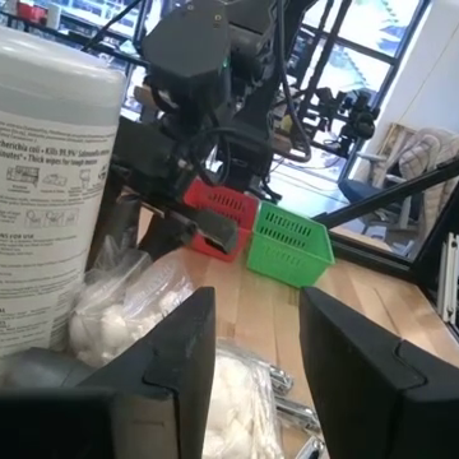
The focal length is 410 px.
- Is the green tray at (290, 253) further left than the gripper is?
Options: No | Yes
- No
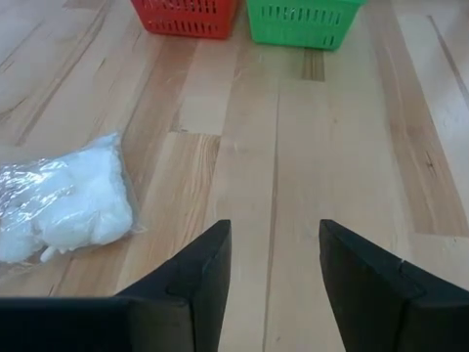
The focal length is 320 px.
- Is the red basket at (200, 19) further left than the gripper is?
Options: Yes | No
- Yes
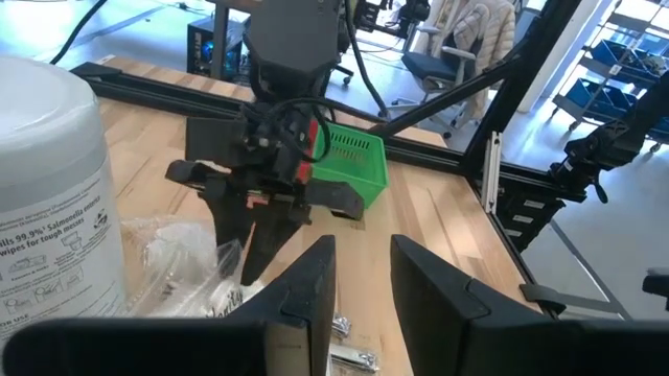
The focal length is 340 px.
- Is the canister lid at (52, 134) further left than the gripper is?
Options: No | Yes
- Yes
